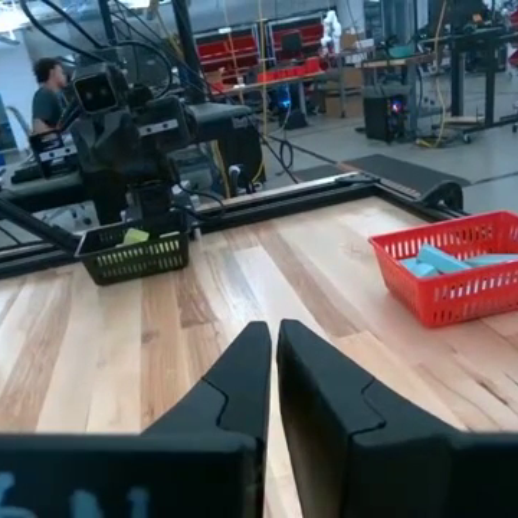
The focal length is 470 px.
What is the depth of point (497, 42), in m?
4.238
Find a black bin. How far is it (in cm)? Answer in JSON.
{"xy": [115, 265], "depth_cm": 61.6}
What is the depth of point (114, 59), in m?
0.586
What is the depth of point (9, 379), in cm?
45.7
